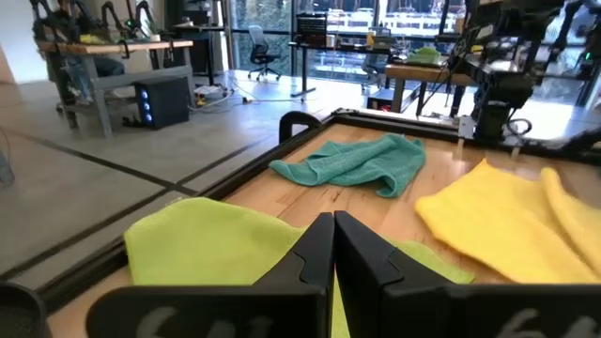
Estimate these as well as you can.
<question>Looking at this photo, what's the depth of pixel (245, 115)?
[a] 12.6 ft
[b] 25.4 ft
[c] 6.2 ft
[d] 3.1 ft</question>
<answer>[a] 12.6 ft</answer>
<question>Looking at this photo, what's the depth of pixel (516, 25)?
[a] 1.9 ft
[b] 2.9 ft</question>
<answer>[a] 1.9 ft</answer>
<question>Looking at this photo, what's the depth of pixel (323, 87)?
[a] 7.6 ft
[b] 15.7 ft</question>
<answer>[b] 15.7 ft</answer>
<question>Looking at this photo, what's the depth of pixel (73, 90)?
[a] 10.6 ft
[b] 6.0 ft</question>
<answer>[a] 10.6 ft</answer>
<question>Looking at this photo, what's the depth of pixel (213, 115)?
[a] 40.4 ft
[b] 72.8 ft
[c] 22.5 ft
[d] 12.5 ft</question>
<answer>[d] 12.5 ft</answer>
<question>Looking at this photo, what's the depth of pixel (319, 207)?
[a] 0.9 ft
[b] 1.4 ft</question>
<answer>[b] 1.4 ft</answer>
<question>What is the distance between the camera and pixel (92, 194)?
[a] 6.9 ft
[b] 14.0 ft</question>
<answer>[a] 6.9 ft</answer>
